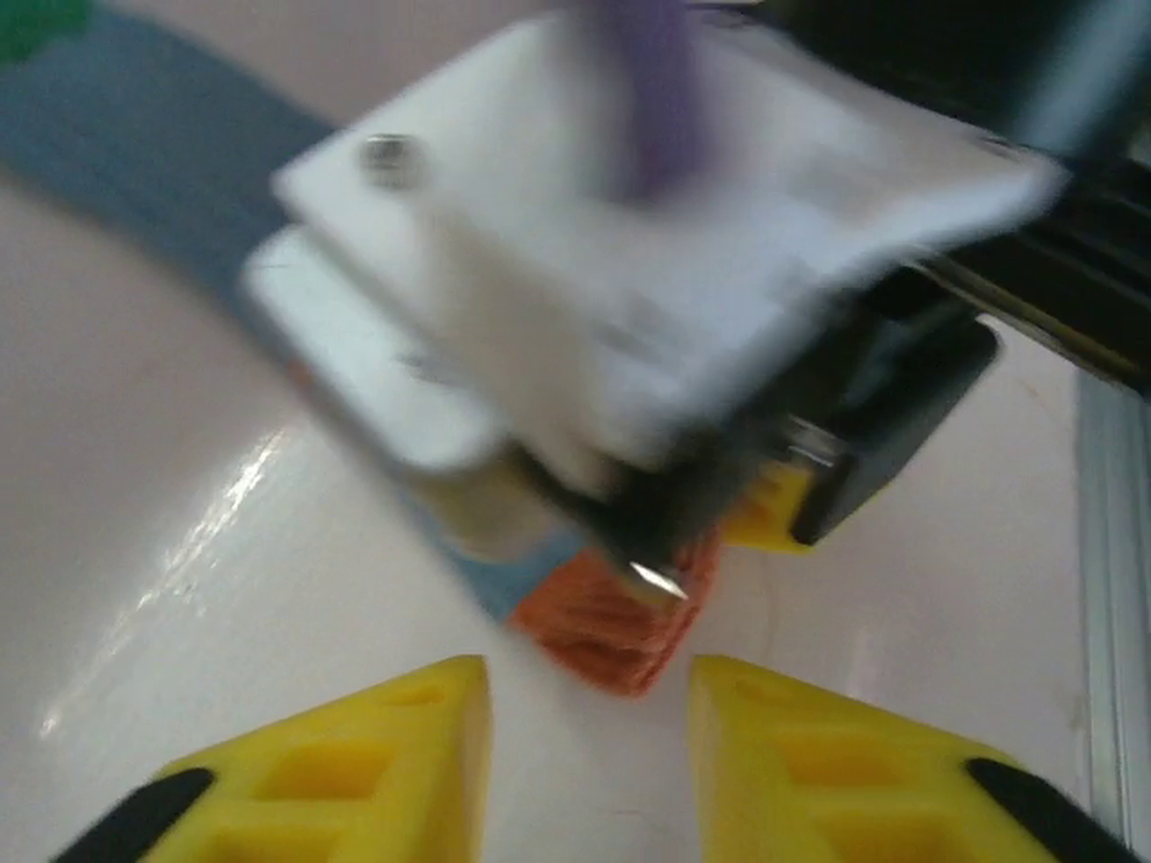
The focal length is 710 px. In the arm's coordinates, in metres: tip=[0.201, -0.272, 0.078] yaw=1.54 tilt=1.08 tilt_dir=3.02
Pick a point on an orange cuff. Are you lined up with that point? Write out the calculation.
Orange cuff: at (612, 621)
Where the gripper would land if it went straight down: (588, 693)
Error right in the picture ~ 0.010 m
Error up in the picture ~ 0.024 m
Picture right, in the arm's axes = (cos(yaw), sin(yaw)) = (cos(1.54), sin(1.54)) = (0.031, 1.000)
Picture up, in the arm's axes = (-sin(yaw), cos(yaw)) = (-1.000, 0.031)
Move = error right * picture right + error up * picture up = 0.010 * (0.031, 1.000) + 0.024 * (-1.000, 0.031) = (-0.024, 0.011) m
Goal = tip + move = (0.201, -0.272) + (-0.024, 0.011) = (0.177, -0.261) m
Distance to move = sqrt((-0.024)**2 + 0.011**2) = 0.026 m
Lined up (within 0.02 m)? 0.026 >= 0.02, so no
